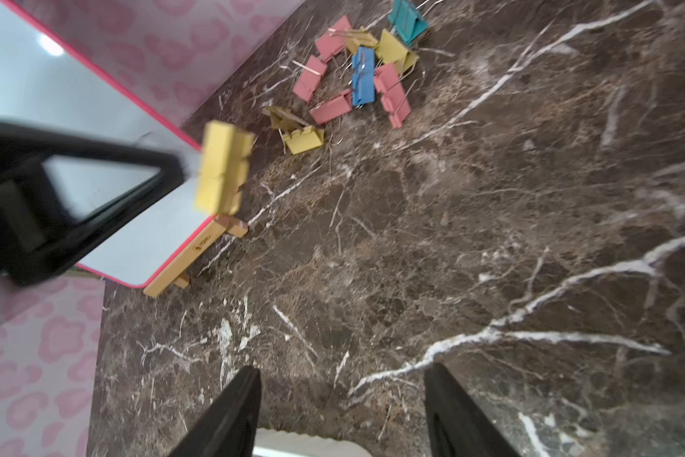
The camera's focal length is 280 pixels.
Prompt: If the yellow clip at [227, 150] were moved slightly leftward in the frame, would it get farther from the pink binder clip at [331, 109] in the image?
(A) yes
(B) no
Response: A

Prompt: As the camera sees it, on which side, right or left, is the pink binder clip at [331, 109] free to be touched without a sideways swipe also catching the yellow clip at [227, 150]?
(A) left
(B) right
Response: B

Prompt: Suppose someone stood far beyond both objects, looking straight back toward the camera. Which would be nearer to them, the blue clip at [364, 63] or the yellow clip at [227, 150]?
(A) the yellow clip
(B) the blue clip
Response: B

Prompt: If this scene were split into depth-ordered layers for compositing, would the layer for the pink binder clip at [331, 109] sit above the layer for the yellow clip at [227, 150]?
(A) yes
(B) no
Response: B

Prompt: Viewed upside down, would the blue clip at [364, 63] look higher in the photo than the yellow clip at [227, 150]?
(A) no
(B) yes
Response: A

